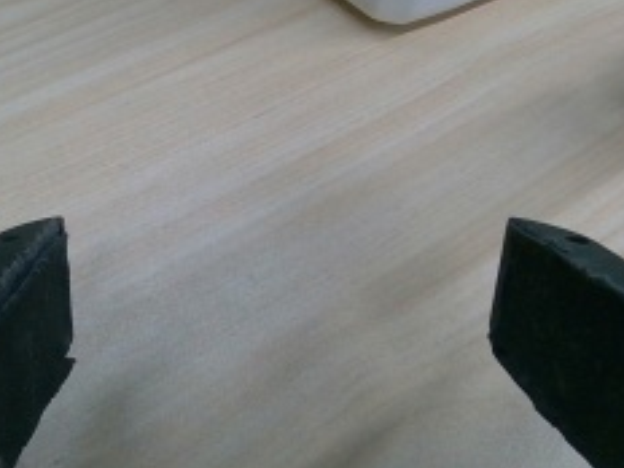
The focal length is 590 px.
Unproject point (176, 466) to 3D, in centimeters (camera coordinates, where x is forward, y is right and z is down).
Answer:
(11.1, -2.6, 4.5)

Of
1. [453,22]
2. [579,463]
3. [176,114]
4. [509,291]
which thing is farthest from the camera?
[453,22]

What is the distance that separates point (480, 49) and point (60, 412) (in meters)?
0.156

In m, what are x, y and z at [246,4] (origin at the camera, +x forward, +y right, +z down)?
(0.183, -0.021, -0.074)

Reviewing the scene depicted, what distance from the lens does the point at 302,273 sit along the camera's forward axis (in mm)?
137

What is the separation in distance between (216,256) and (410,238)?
47 mm

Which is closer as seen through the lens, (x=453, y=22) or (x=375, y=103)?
(x=375, y=103)

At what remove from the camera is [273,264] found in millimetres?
137

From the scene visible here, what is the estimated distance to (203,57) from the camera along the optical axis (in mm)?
168

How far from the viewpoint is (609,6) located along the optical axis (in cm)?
20.7

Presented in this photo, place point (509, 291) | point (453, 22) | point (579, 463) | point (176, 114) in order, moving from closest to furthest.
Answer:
point (509, 291) → point (579, 463) → point (176, 114) → point (453, 22)

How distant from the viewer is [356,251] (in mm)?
142

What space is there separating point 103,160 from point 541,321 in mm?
106

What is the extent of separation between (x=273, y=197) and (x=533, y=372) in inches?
2.92

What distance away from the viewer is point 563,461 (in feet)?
0.409

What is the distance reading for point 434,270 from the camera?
0.143m

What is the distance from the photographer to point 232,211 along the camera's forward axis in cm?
14.2

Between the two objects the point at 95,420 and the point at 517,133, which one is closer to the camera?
the point at 95,420

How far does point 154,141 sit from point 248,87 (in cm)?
3.3

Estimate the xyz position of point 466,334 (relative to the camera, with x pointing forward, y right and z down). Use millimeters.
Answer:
(136, 33, 22)

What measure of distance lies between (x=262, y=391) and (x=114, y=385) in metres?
0.030

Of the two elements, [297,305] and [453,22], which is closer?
[297,305]

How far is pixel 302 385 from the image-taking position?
123 millimetres
